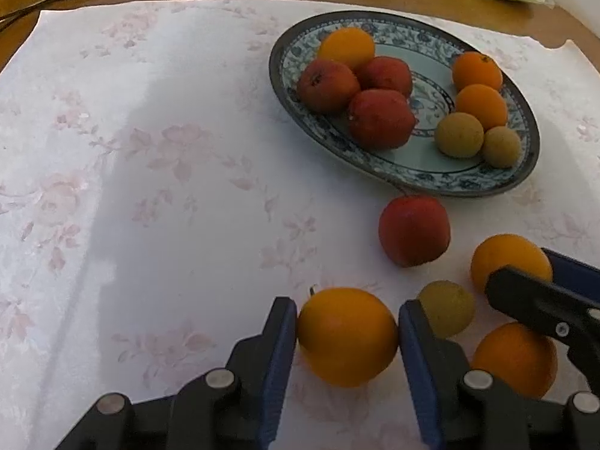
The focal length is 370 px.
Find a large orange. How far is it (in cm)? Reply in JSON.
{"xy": [347, 336], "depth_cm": 11.1}
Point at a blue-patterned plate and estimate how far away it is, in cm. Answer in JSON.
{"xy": [414, 168], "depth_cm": 19.0}
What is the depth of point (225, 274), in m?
0.144
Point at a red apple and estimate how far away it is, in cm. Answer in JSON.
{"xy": [414, 225], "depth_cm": 14.6}
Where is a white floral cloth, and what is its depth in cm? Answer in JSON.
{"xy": [127, 201], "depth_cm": 15.1}
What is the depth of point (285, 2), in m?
0.294
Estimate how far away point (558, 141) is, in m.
0.249
